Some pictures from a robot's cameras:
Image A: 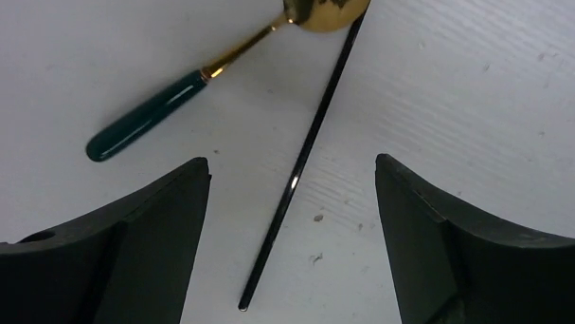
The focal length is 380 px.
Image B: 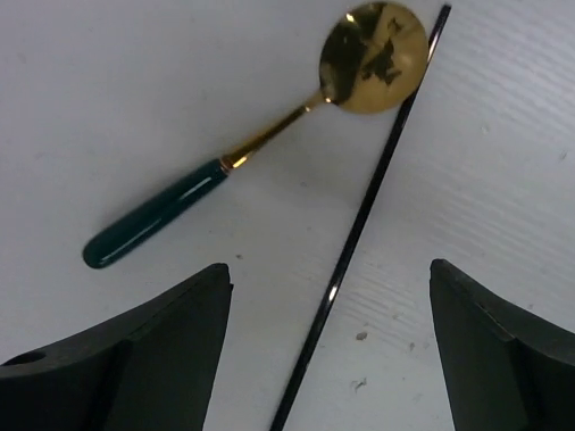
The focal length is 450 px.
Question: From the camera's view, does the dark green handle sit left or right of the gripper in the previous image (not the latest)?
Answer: left

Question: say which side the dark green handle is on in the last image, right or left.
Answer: left

